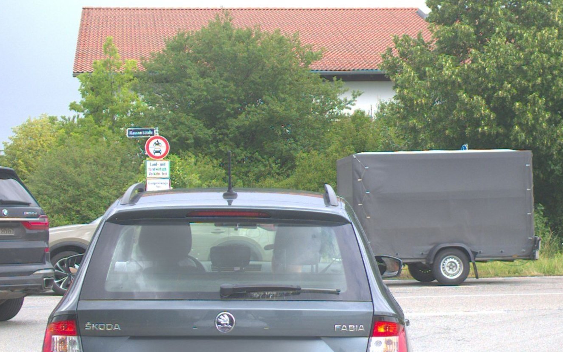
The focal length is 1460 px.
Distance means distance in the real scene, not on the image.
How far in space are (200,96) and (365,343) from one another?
38134mm

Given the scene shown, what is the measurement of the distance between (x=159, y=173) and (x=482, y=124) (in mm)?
8086

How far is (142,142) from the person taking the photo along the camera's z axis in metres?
42.2

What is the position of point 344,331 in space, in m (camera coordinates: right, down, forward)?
(0.25, 0.61, 5.74)

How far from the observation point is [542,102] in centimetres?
3583

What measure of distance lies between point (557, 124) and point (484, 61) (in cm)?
386

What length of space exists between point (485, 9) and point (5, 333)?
2378 centimetres

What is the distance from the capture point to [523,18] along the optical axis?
37.7 metres

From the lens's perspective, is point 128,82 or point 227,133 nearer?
point 227,133

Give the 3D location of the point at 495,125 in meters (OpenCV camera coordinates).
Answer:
(5.19, -1.22, 35.30)

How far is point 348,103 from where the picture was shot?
146 ft

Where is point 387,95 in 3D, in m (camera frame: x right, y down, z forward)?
(3.86, -2.94, 53.54)

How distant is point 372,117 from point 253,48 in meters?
4.38

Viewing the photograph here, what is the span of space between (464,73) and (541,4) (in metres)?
3.29

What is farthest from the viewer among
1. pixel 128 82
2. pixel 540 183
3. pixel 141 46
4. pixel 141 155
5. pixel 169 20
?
pixel 169 20

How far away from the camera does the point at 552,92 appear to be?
1381 inches

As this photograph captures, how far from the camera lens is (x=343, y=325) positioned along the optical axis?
5711 millimetres

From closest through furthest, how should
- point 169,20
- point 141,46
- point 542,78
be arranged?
point 542,78 → point 141,46 → point 169,20

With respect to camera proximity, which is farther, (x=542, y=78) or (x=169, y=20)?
(x=169, y=20)

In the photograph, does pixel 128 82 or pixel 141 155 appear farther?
pixel 128 82

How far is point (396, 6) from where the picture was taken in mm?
66134

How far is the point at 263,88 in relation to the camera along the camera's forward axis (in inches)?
1688

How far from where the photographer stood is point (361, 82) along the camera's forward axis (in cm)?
5346
